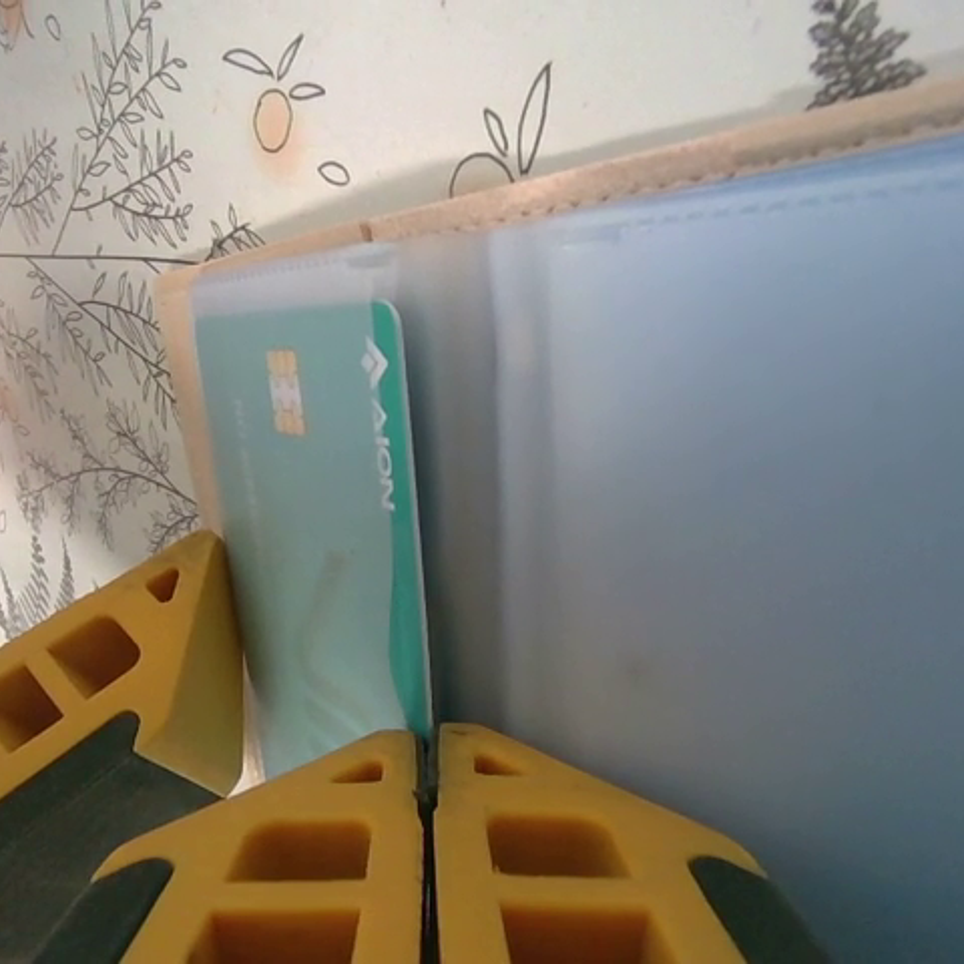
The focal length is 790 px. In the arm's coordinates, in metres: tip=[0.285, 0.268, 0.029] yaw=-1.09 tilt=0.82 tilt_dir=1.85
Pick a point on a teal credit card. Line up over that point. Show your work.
Teal credit card: pixel (324, 523)
Going straight down, the gripper lands at: (489, 731)
Offset right in the image ~ -0.025 m
Offset up in the image ~ 0.024 m
Image right, in the arm's axes = (cos(yaw), sin(yaw)) = (cos(-1.09), sin(-1.09)) = (0.462, -0.887)
Image up, in the arm's axes = (-sin(yaw), cos(yaw)) = (0.887, 0.462)
Move = offset right * image right + offset up * image up = -0.025 * (0.462, -0.887) + 0.024 * (0.887, 0.462) = (0.010, 0.033) m
New position = tip + move = (0.285, 0.268) + (0.010, 0.033) = (0.295, 0.301) m
Distance to move = sqrt(0.010**2 + 0.033**2) = 0.034 m
Lined up before the move (within 0.02 m)? 0.034 >= 0.02, so no
